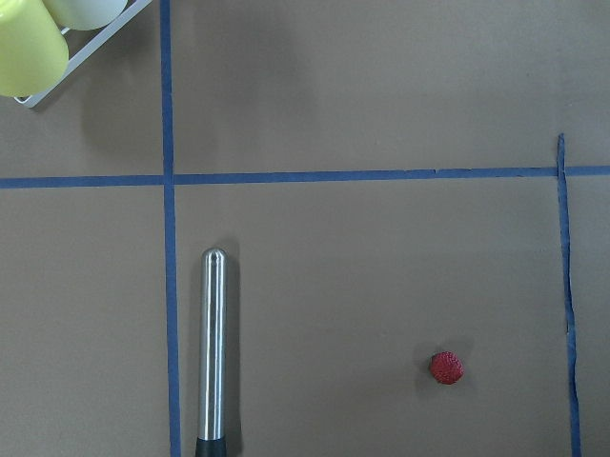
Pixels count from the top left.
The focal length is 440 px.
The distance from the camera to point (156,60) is 43.1 centimeters.
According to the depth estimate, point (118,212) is 42.2 centimeters from the camera.
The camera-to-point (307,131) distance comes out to 44.0 centimeters.
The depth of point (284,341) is 43.0 centimeters.
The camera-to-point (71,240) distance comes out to 41.8 centimeters.
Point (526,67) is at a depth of 46.3 centimeters.
